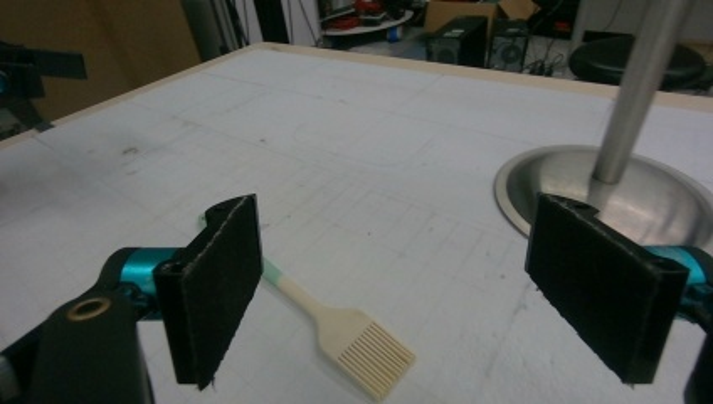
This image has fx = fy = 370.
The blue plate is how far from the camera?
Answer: I don't see a blue plate.
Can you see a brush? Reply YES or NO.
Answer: YES
